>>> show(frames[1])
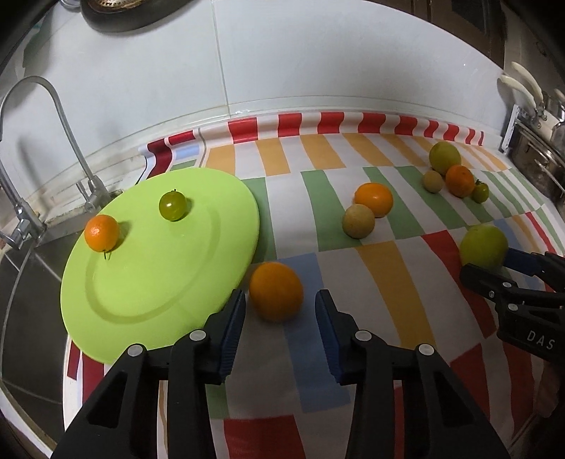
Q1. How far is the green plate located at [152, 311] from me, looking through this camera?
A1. 13.0 centimetres

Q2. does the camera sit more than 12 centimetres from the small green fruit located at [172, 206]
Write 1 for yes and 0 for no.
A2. 1

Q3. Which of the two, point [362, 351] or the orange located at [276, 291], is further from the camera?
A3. The orange located at [276, 291]

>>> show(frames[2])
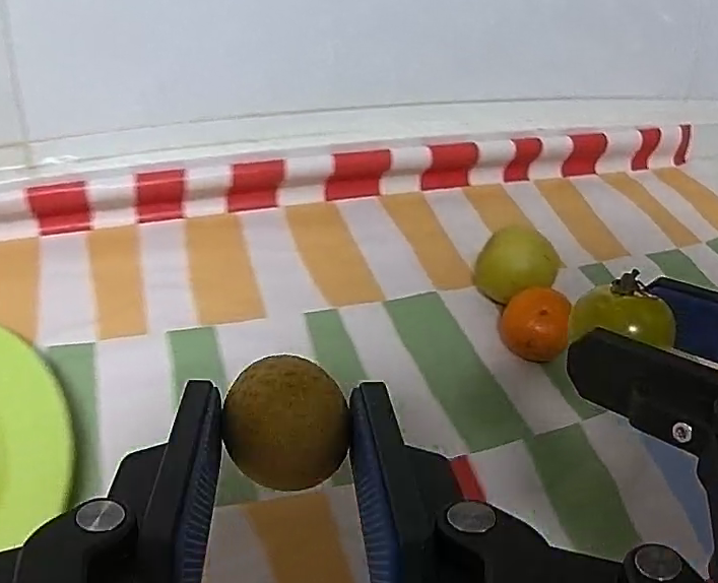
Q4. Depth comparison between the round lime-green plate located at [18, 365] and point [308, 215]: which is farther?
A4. Point [308, 215]

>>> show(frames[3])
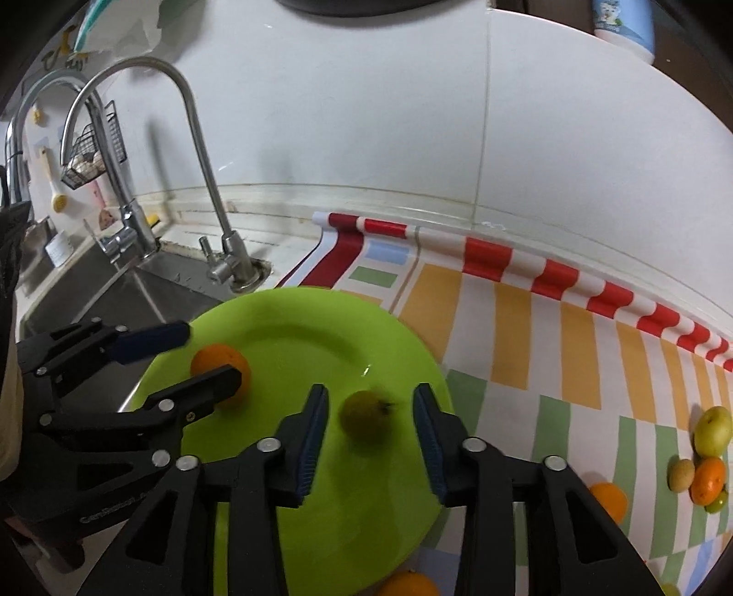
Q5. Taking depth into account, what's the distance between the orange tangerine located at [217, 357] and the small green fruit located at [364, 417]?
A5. 9.6 centimetres

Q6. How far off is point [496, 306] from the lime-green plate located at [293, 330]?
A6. 16.6 centimetres

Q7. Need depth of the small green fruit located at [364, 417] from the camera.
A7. 14.4 centimetres

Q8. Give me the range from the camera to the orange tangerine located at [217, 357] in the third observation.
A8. 15.4 centimetres

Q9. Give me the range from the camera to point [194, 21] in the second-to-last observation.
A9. 35.2 centimetres

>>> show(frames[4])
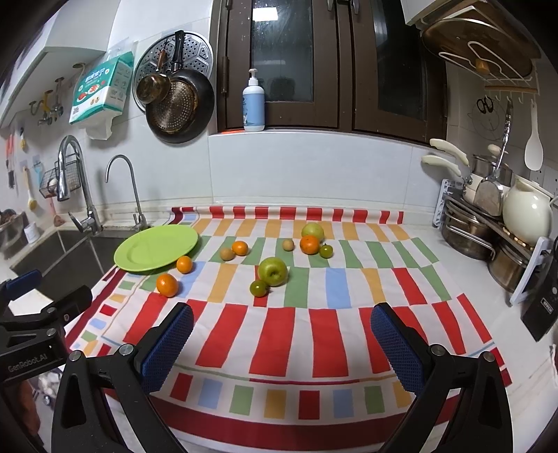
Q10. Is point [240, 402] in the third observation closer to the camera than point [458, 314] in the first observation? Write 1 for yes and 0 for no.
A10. 0

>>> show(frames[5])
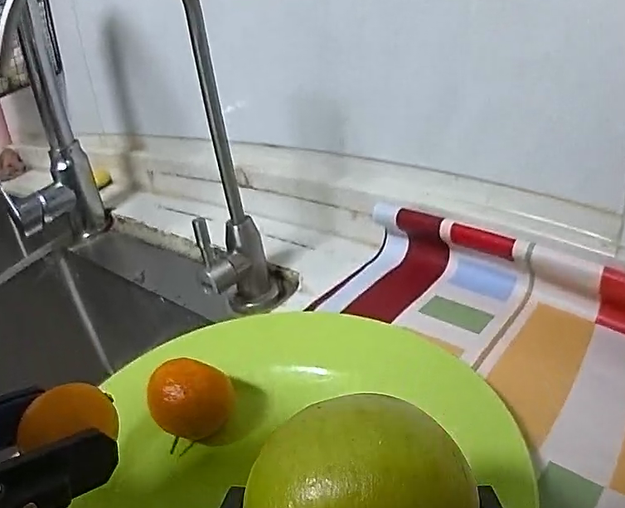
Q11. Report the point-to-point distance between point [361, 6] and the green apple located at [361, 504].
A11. 30.7 centimetres

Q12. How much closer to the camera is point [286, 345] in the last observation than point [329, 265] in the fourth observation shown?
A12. 15.3 centimetres

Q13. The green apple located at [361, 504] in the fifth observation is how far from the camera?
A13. 7.6 centimetres

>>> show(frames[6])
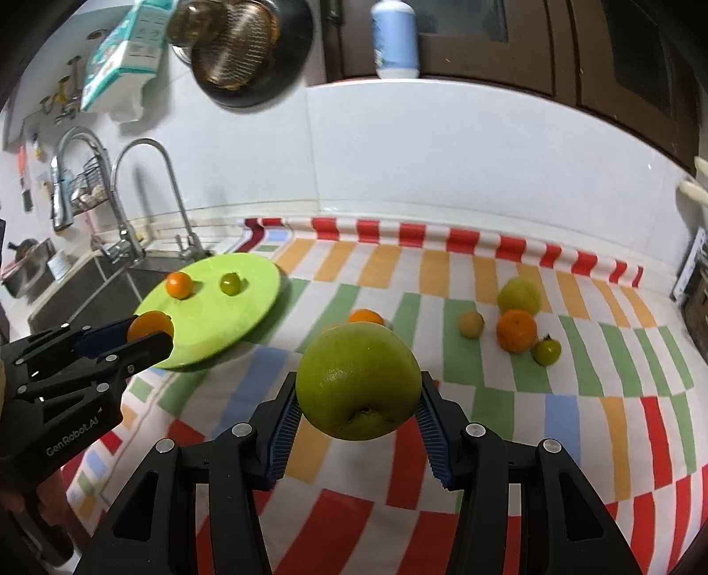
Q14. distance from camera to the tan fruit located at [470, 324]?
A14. 24.4 centimetres

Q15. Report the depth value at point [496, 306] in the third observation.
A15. 22.3 centimetres

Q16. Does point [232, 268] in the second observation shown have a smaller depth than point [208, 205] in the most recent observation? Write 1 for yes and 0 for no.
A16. 1

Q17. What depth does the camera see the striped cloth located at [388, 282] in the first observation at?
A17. 14.1 centimetres

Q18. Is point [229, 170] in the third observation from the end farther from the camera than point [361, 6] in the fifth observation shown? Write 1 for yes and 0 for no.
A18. 1

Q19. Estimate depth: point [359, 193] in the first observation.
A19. 17.8 centimetres

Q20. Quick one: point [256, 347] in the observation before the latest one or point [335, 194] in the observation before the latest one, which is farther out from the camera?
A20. Point [335, 194] in the observation before the latest one

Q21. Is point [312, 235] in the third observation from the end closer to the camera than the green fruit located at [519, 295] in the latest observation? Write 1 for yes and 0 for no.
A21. 0

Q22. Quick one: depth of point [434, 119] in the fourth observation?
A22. 49.4 centimetres

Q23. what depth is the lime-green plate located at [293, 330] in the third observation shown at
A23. 20.5 centimetres

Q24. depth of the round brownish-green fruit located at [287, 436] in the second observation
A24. 11.2 centimetres

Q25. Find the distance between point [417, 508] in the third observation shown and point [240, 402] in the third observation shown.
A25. 12.6 centimetres

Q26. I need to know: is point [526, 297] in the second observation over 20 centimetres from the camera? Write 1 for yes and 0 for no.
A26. 1

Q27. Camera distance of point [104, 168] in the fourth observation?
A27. 56.9 centimetres

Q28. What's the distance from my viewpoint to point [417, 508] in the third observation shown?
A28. 11.0 centimetres

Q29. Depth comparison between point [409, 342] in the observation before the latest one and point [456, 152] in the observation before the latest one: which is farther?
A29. Point [456, 152] in the observation before the latest one

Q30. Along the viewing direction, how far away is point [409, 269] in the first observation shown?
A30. 14.6 centimetres

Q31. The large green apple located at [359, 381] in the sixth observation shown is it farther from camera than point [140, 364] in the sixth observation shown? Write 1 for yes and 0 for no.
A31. 0

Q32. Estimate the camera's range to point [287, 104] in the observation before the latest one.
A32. 38.9 centimetres

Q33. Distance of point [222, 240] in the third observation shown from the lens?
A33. 24.9 centimetres

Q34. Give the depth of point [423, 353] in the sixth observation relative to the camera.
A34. 24.3 centimetres

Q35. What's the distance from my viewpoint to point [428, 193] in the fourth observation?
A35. 55.9 centimetres

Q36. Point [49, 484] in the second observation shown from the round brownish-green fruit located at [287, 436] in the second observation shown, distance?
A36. 17.4 centimetres

